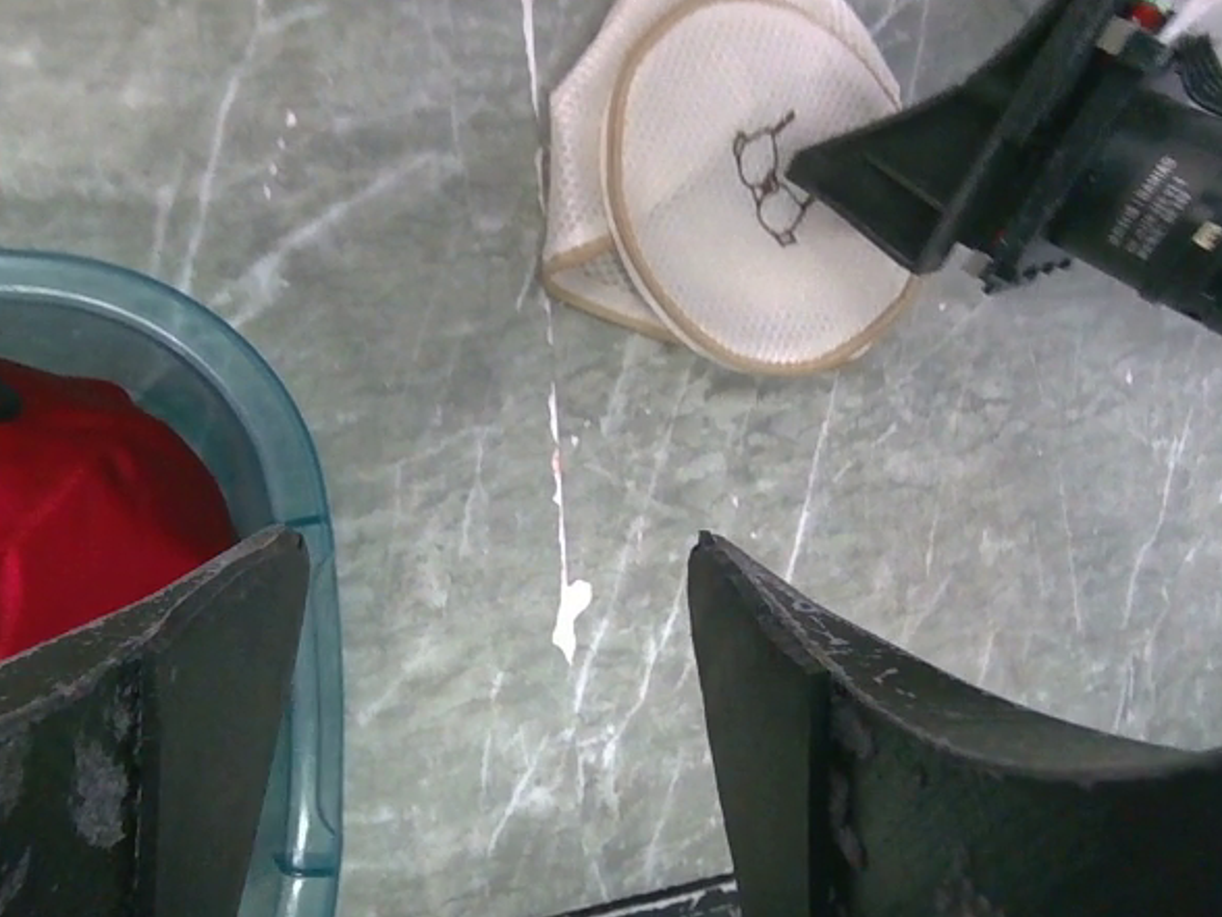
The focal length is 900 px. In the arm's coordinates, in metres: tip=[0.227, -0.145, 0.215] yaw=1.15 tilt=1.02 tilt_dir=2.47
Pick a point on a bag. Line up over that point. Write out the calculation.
Bag: pixel (11, 506)
Where the gripper would land: (318, 528)
Gap right in the picture ~ -0.089 m
Gap up in the picture ~ 0.006 m
Picture right, in the arm's axes = (cos(yaw), sin(yaw)) = (cos(1.15), sin(1.15)) = (0.408, 0.913)
Picture up, in the arm's axes = (-sin(yaw), cos(yaw)) = (-0.913, 0.408)
Move = gap right * picture right + gap up * picture up = -0.089 * (0.408, 0.913) + 0.006 * (-0.913, 0.408) = (-0.042, -0.079) m
Goal = tip + move = (0.227, -0.145) + (-0.042, -0.079) = (0.185, -0.224) m
Distance to move = sqrt((-0.042)**2 + (-0.079)**2) = 0.089 m
Lined up to begin with (within 0.02 m)? 0.089 >= 0.02, so no
